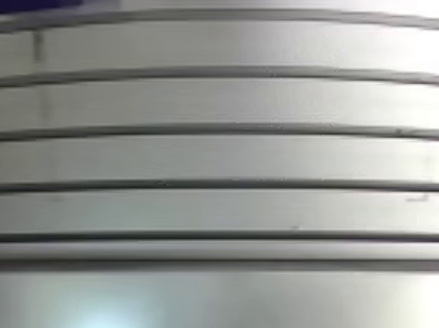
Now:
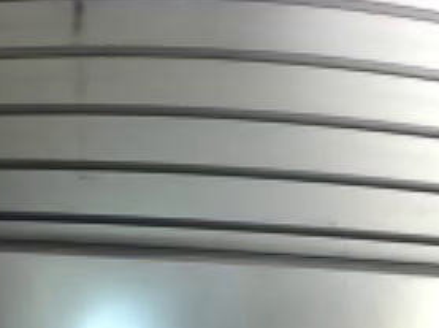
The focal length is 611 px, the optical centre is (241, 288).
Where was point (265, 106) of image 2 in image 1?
[224, 119]
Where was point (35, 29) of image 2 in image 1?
[2, 60]
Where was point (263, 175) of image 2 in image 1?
[228, 184]
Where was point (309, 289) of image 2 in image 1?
[281, 291]
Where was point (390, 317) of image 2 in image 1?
[363, 314]
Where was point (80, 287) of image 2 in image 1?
[62, 303]
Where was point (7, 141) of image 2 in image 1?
out of view
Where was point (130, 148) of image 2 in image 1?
[99, 167]
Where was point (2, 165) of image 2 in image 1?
out of view
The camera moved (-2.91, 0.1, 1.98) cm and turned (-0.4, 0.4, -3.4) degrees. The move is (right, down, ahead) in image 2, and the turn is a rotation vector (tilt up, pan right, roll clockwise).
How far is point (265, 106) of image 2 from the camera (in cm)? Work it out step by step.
In image 1: (224, 119)
Lens distortion: too large to triangulate
Estimated depth ≈ 48.4 cm
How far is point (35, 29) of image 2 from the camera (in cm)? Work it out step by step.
In image 1: (2, 60)
Lens distortion: too large to triangulate
Estimated depth ≈ 45.2 cm
